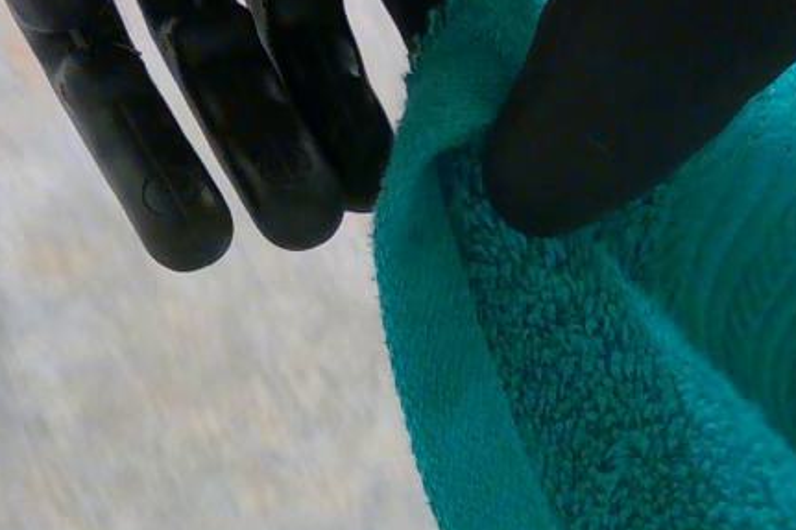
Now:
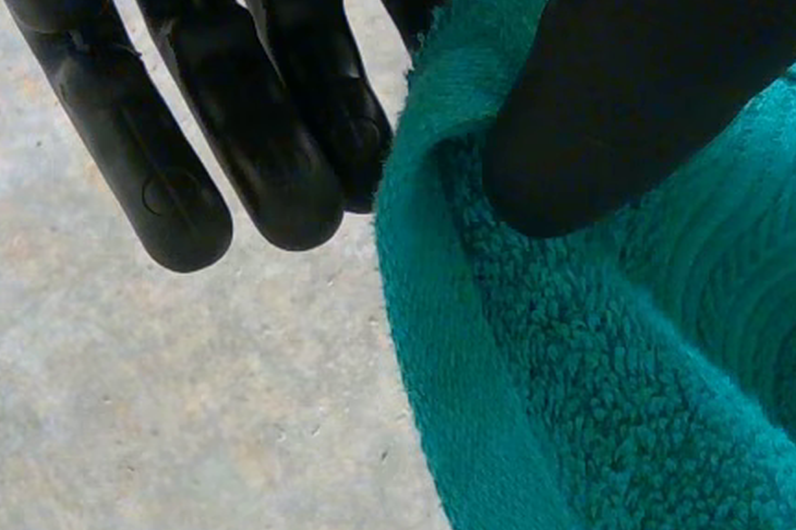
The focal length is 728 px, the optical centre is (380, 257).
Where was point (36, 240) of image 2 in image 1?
[65, 254]
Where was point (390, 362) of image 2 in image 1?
[391, 404]
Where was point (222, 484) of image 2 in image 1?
[217, 508]
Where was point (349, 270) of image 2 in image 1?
[357, 310]
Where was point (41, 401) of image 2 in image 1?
[52, 409]
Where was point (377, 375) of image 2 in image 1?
[377, 414]
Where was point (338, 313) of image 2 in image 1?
[345, 353]
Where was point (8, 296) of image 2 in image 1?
[33, 304]
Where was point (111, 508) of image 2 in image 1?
[107, 521]
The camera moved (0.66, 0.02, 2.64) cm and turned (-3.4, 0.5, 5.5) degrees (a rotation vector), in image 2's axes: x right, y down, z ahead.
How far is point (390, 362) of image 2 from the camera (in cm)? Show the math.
Match in image 1: (391, 404)
Lens distortion: small
Corrected for the turn = (391, 404) rotated by (3.4, -0.5, -5.5) degrees = (396, 358)
Disparity in x = 396 - 390 = 6 px, too small to triangulate
Estimated depth ≈ 65.3 cm
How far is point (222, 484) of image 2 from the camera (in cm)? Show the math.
Match in image 1: (217, 508)
Lens distortion: small
Corrected for the turn = (217, 508) rotated by (3.4, -0.5, -5.5) degrees = (236, 475)
Disparity in x = 236 - 222 = 14 px
Pixels from centre = 236 - 380 = -144 px
Depth = (focal length · move right - pixels from centre · move ahead) / disparity = (728 · 0.66 - (-144) · 2.64) / 14 = (480.48 - (-380.16)) / 14 = 860.64 / 14 = 61.5 cm
